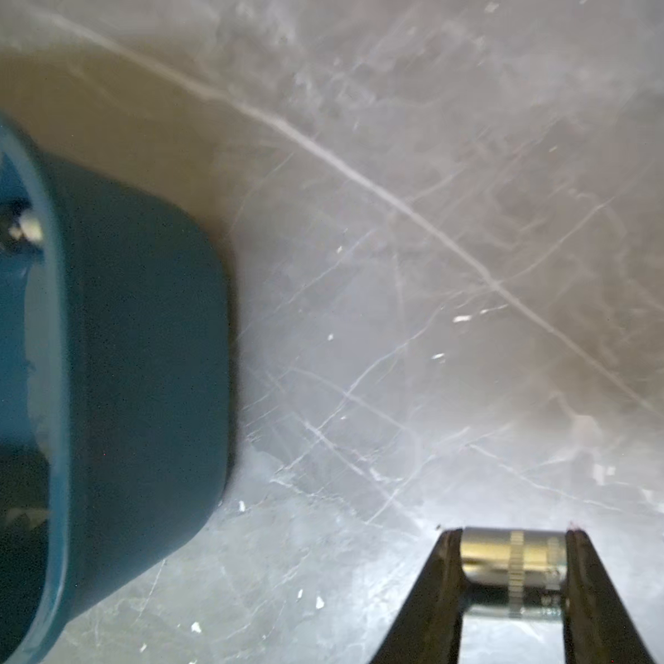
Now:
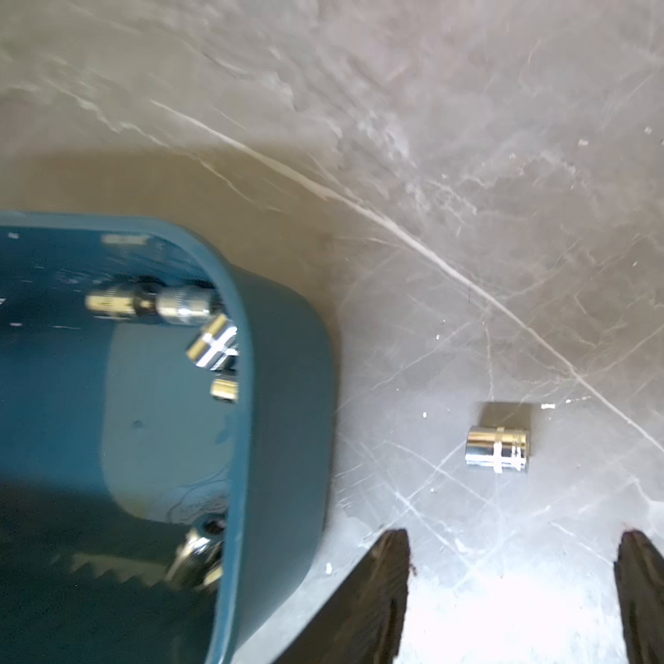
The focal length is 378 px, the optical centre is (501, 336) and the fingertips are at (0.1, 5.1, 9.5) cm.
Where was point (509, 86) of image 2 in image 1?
out of view
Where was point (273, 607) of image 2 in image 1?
[168, 546]
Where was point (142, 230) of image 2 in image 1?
out of view
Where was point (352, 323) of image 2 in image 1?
[247, 240]
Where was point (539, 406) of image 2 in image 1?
[452, 319]
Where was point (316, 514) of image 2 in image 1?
[214, 447]
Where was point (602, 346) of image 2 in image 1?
[519, 246]
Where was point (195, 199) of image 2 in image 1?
[65, 112]
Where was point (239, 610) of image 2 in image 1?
[84, 536]
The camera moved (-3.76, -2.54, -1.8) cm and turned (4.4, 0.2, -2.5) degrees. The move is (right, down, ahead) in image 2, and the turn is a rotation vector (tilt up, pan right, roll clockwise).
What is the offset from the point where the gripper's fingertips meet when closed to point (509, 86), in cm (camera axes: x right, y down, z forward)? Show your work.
Same point in image 1: out of view, so can't triangulate
Depth by eye ≈ 18.3 cm
Right of the camera ≈ 0.4 cm
Down from the camera ≈ -11.3 cm
From the fingertips = (right, down, depth) − fingertips = (0.4, -11.3, 18.3) − (0.1, 5.1, 9.5) = (0.3, -16.4, 8.8) cm
If I closed now, would that point be between the fingertips? no
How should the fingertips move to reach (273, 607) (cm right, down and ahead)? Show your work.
Same point in image 1: (168, 546)
Lens distortion: small
With the camera's turn undone = (168, 546) rotated by (-4.4, -0.2, 2.5) degrees = (140, 571)
Shift in x = 140 − 273 = -133 px
Pixels from centre = 140 − 501 = -361 px
Depth = (focal length × move right − pixels from centre × move ahead) / shift = (378 × (-3.76) − (-361) × (-1.8)) / (-133) = (-1421.28 − 649.8) / (-133) = -2071.08 / (-133) = 15.6 cm
Right of the camera ≈ -9.5 cm
Down from the camera ≈ 10.5 cm
From the fingertips = (right, down, depth) − fingertips = (-9.5, 10.5, 15.6) − (0.1, 5.1, 9.5) = (-9.6, 5.4, 6.1) cm
If I closed now, would that point be between the fingertips? no
